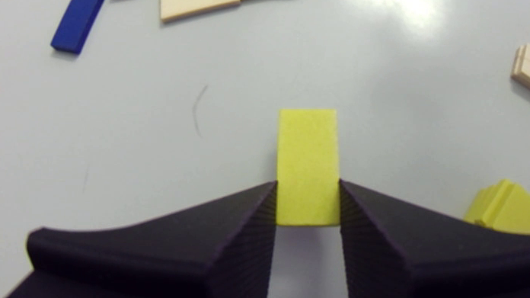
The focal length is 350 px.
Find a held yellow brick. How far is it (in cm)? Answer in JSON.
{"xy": [307, 163], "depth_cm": 13.2}
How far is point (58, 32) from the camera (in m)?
0.150
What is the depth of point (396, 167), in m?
0.139
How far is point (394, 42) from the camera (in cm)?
15.7
